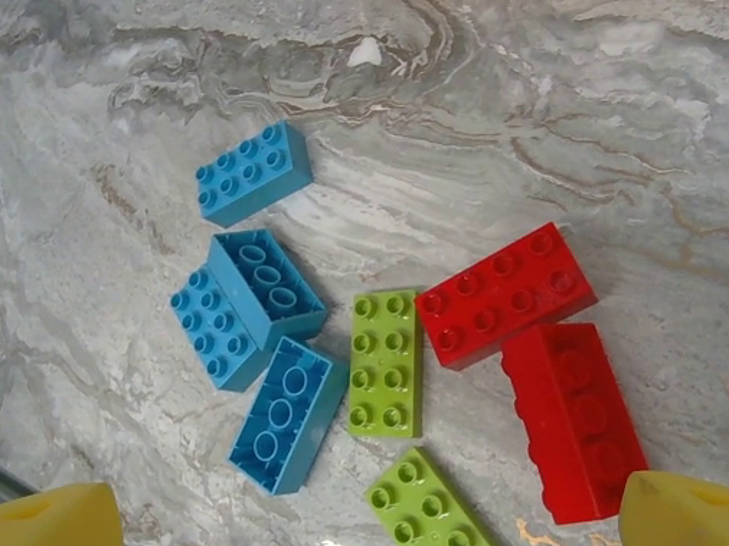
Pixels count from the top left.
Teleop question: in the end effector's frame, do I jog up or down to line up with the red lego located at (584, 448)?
Down.

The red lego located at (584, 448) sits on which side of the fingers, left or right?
Right.

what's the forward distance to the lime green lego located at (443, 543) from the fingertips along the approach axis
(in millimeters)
About 84 mm.

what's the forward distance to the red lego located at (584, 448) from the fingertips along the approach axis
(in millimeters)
About 70 mm.

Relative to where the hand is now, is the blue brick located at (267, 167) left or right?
Left.

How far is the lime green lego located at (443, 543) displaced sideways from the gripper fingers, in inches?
Right by 1.2 in.

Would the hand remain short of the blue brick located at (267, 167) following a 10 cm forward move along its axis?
Yes.

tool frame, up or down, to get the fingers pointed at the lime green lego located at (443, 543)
Down.

